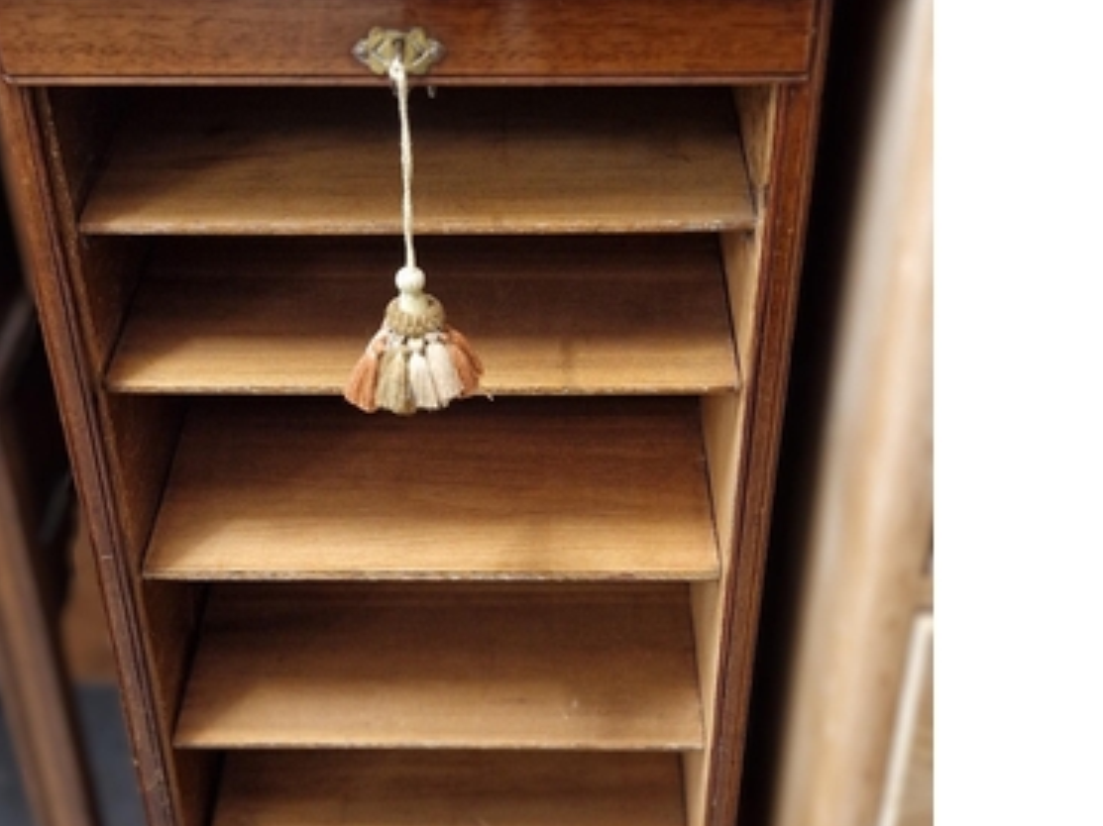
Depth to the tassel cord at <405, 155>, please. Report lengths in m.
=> Roughly 1.157 m.
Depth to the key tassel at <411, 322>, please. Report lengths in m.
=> Roughly 1.182 m.
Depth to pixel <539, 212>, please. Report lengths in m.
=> Roughly 1.219 m.
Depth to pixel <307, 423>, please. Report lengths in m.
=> Roughly 1.471 m.
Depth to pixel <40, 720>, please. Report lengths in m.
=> Roughly 1.459 m.
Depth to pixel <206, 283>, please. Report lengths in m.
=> Roughly 1.369 m.
